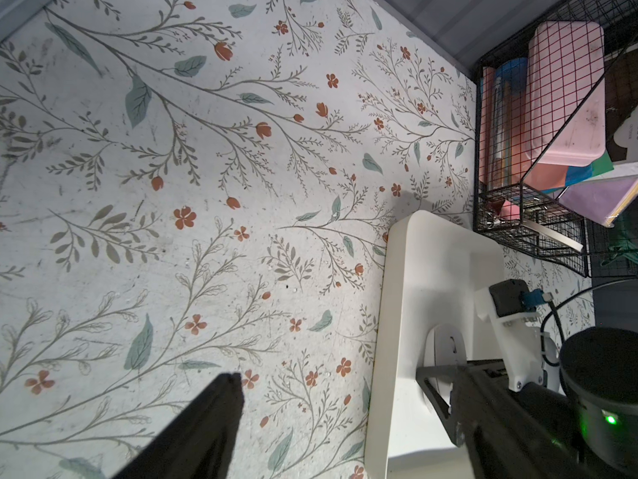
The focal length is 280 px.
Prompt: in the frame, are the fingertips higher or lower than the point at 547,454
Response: In the frame, the fingertips appear higher than the point at 547,454.

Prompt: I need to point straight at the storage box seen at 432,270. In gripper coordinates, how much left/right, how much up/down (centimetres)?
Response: Move 11.1cm right and 12.8cm down.

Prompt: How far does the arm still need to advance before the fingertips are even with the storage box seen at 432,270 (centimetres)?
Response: Something like 24.2cm.

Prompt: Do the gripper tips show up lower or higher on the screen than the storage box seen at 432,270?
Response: The gripper tips are lower in the picture.

